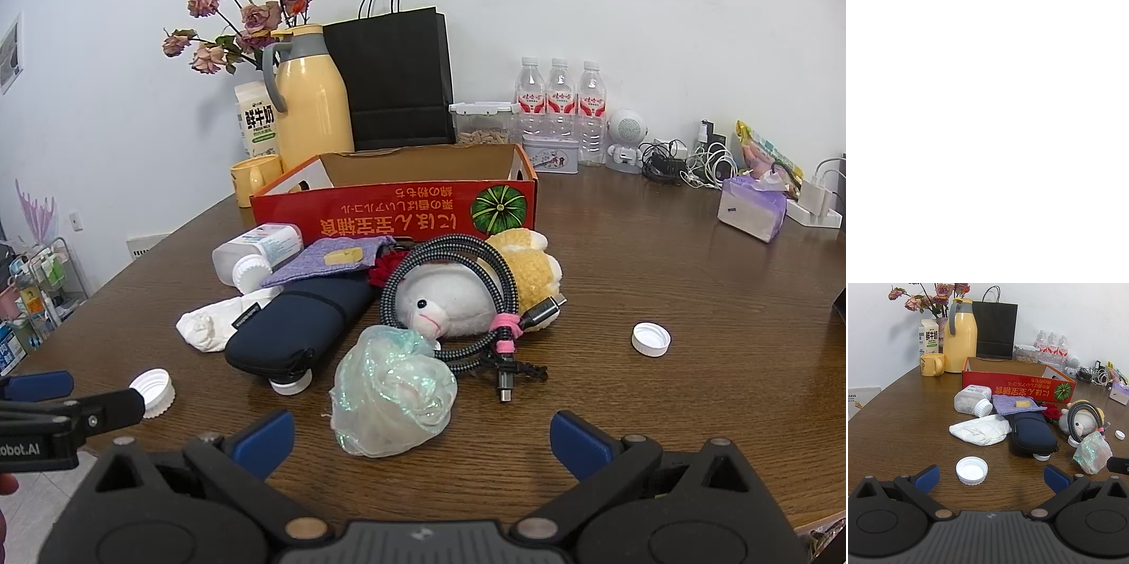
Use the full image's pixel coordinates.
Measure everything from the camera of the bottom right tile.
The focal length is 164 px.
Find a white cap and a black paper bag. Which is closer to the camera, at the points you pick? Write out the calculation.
White cap: at (972, 470), depth ≈ 20.6 cm
Black paper bag: at (995, 329), depth ≈ 66.4 cm
Depths: 20.6 < 66.4
Closer to the camera: white cap
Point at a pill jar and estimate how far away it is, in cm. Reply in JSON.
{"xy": [971, 398], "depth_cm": 33.1}
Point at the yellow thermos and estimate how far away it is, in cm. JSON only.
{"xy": [960, 338], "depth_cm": 55.5}
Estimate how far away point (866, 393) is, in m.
0.89
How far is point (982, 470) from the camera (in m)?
0.21
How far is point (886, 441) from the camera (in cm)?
25.2
